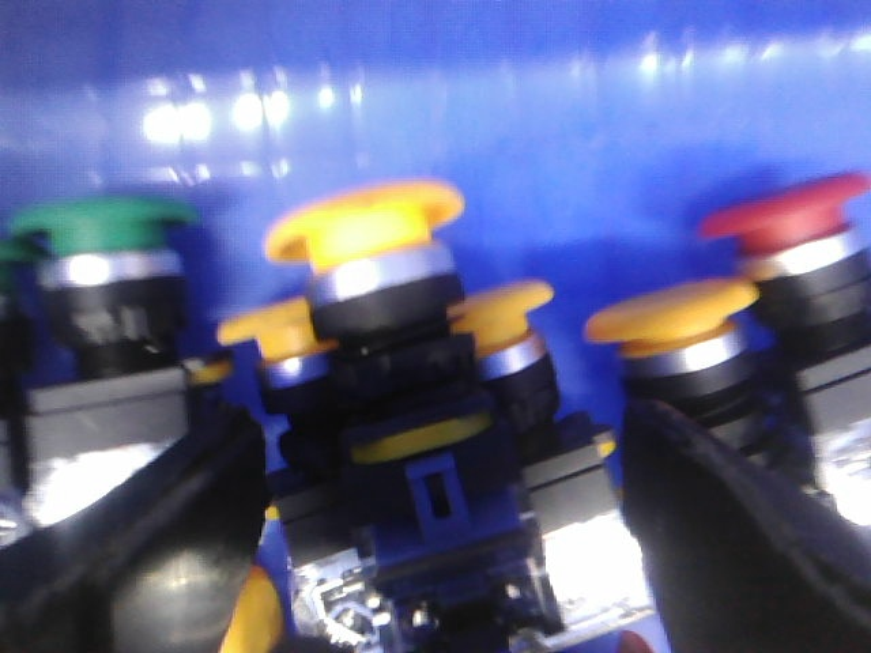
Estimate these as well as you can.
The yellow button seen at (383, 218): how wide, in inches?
~0.5 in
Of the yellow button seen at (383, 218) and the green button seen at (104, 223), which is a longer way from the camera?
the green button
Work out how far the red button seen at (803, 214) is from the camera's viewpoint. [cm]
~14.7 cm
